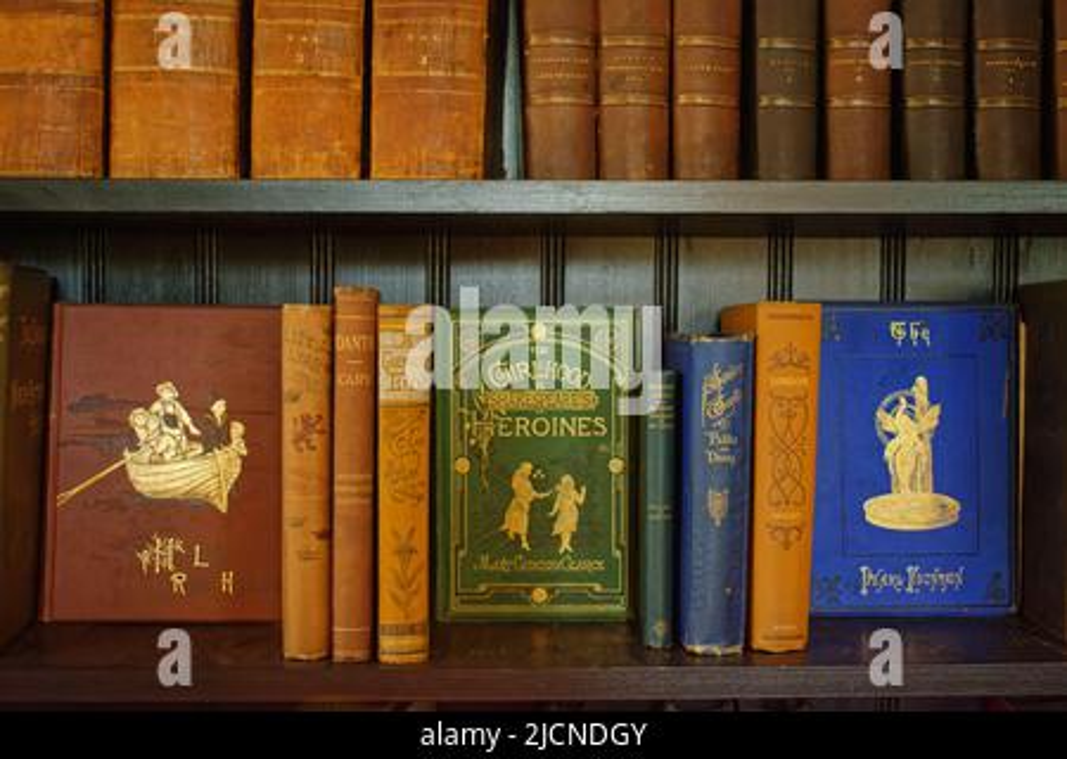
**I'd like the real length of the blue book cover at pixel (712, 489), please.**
176 millimetres.

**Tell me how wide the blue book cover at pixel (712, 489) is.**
38 millimetres.

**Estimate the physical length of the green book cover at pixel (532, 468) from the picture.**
187 millimetres.

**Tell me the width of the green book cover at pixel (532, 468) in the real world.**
117 millimetres.

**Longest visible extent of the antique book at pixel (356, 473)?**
203 millimetres.

